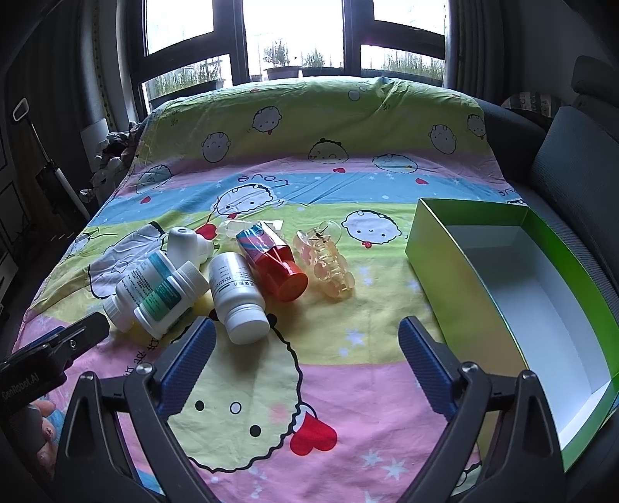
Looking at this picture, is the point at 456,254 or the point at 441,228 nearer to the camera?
the point at 456,254

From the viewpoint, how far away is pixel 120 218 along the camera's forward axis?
1.255ft

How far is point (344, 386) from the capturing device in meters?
0.160

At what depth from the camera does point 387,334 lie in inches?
7.62

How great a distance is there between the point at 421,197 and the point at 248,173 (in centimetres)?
33.2

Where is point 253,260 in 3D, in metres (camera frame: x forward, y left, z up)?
(0.210, 0.051, -0.006)

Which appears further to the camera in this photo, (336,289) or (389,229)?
(389,229)

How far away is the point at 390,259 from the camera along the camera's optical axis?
0.862 feet

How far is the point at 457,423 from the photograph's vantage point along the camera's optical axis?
4.2cm

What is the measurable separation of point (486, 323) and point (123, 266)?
43.5 centimetres

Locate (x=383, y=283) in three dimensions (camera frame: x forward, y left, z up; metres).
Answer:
(0.238, -0.075, -0.031)

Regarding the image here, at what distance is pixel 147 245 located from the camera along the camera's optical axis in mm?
313

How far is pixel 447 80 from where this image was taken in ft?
2.455

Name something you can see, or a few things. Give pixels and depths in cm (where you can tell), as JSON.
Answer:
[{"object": "empty green box", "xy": [503, 286], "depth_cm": 21.4}, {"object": "red cup-like container", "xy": [275, 263], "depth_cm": 20.6}, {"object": "dark sofa", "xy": [572, 170]}]

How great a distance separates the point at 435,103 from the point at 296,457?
0.715 meters

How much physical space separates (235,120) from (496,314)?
62.4 centimetres

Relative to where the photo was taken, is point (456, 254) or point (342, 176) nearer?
point (456, 254)

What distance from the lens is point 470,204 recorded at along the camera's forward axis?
0.731 feet
